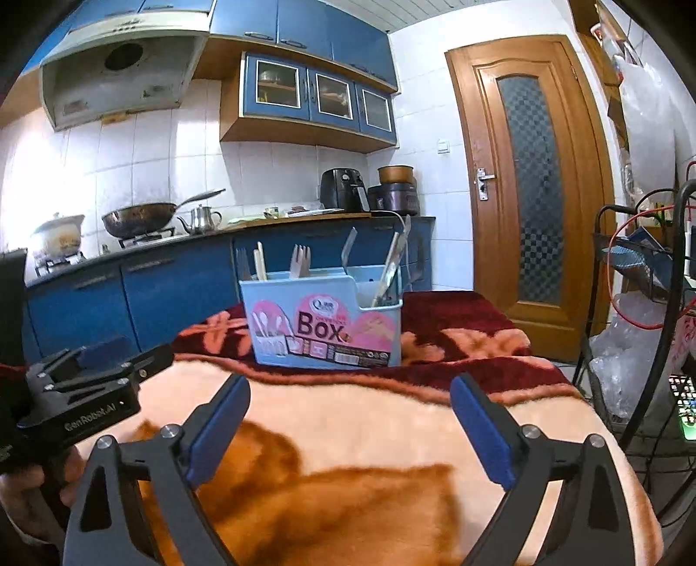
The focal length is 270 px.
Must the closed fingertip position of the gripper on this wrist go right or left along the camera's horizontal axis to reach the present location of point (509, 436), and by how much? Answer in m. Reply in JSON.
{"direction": "right", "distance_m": 0.050}

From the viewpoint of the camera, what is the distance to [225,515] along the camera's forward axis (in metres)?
0.115

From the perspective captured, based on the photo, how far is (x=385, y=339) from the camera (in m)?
0.290

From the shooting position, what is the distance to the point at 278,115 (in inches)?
39.01

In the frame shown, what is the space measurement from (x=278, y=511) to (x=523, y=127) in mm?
1641

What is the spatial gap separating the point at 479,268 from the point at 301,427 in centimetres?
142.5

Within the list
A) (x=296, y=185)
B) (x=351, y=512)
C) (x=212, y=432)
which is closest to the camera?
(x=212, y=432)

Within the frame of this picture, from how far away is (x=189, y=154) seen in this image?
3.317 feet

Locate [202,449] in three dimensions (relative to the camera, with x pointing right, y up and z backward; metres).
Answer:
(-0.046, -0.046, -0.065)

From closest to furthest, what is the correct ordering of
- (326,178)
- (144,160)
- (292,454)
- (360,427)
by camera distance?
(292,454)
(360,427)
(144,160)
(326,178)

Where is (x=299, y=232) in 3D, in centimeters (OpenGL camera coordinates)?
(-18.6, 26.1, -97.0)

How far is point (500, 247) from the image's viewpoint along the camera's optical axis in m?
1.249

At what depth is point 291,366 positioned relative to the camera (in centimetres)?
31.6

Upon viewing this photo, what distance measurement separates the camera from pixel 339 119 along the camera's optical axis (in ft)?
4.018

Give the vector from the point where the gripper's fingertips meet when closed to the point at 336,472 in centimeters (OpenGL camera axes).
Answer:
(-1.0, -8.1, -2.8)

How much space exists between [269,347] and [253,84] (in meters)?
1.241

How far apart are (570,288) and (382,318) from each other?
1.351 metres

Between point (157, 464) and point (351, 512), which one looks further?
point (351, 512)

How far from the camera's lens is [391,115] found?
150.4cm

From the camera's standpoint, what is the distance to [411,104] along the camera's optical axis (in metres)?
1.405

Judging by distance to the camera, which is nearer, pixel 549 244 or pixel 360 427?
pixel 360 427

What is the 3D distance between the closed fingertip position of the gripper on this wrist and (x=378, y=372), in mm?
163

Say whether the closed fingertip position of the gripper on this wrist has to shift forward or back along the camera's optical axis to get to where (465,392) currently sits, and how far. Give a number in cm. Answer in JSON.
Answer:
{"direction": "back", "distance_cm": 3.2}

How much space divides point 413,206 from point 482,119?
0.700 m

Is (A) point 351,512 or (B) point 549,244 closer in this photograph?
(A) point 351,512

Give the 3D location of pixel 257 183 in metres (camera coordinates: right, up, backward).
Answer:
(-0.503, 0.653, -1.301)

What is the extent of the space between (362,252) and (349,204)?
0.321 m
